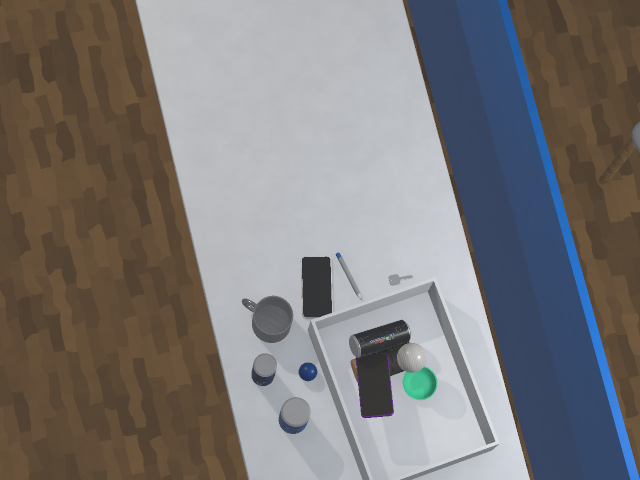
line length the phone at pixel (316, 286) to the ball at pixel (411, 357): 0.30m.
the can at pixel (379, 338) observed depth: 4.52m.
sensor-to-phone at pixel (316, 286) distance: 4.65m.
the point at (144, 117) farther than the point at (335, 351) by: 0.97m.
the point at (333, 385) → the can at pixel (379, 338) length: 0.15m.
